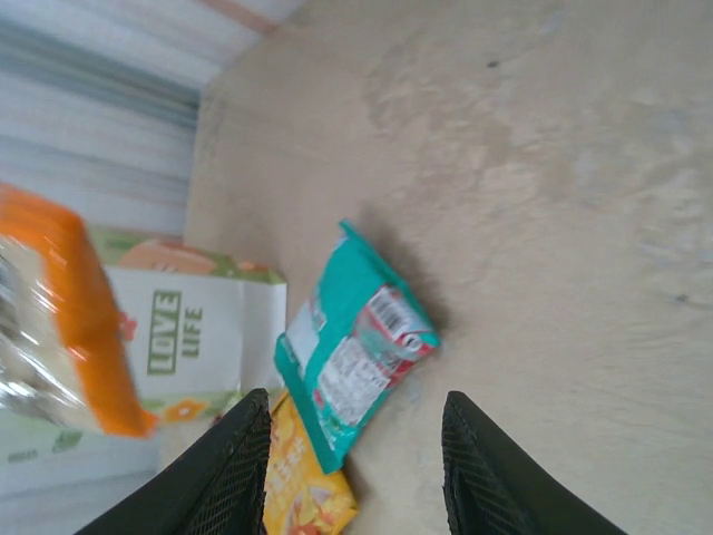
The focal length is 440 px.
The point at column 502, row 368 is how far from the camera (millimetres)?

approx. 266 millimetres

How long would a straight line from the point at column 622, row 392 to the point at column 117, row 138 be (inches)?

approx. 31.2 inches

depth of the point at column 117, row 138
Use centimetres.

approx. 73.4 centimetres

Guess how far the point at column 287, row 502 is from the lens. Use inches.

approx. 15.4 inches

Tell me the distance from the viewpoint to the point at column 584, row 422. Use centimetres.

approx. 22.7 centimetres

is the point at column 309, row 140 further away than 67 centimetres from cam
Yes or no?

no

